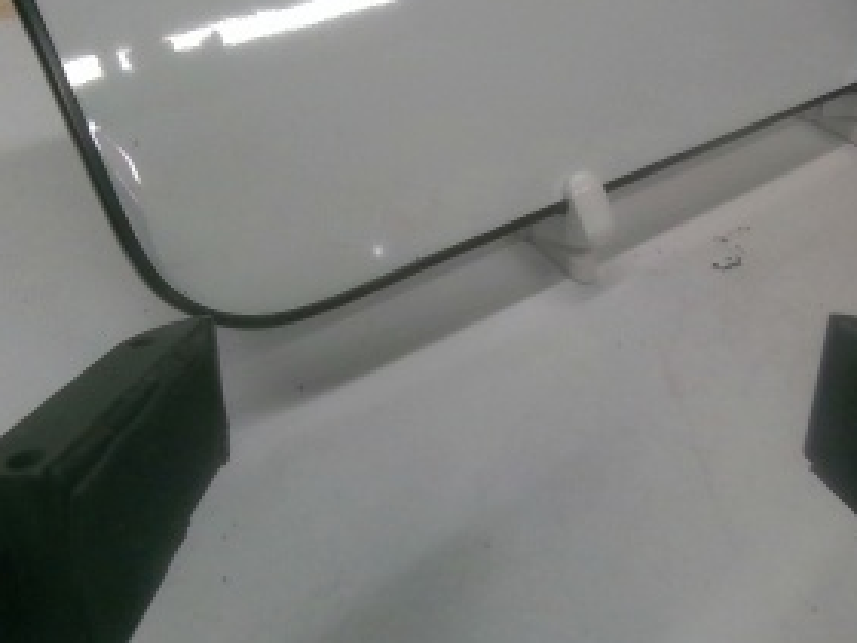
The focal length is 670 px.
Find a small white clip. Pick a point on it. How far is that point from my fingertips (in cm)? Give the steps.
Where the fingertips would meet: pixel (506, 347), depth ≈ 11.4 cm
Small white clip: pixel (570, 237), depth ≈ 20.8 cm
Ahead = object depth − fingertip depth = 20.8 − 11.4 = 9.4 cm
Right of the fingertips ≈ 2.8 cm
Down from the fingertips ≈ -2.8 cm
Straight-line distance = √(ahead² + right² + down²) = √(9.4² + 2.8² + (-2.8)²) = 10.2 cm
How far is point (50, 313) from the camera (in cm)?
19.5
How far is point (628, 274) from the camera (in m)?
0.22
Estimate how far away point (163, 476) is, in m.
0.07
